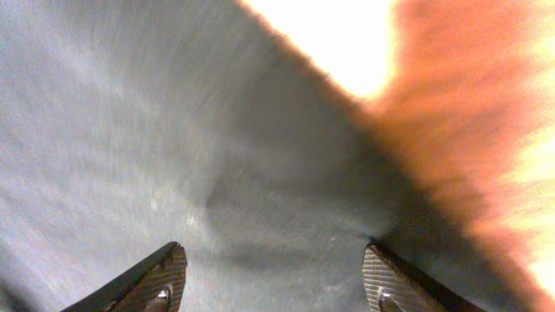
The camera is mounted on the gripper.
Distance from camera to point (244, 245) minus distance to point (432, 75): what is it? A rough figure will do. 5 centimetres more distance.
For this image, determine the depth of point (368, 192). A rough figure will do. Looks like 9 centimetres.
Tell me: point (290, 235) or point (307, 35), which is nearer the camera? The closer one is point (307, 35).
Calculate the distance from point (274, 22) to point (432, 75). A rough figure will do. The distance is about 4 centimetres.
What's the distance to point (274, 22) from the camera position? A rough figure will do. That's 7 centimetres.
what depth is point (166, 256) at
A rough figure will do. Its depth is about 8 centimetres.
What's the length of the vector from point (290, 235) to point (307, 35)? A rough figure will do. Estimated: 7 centimetres.
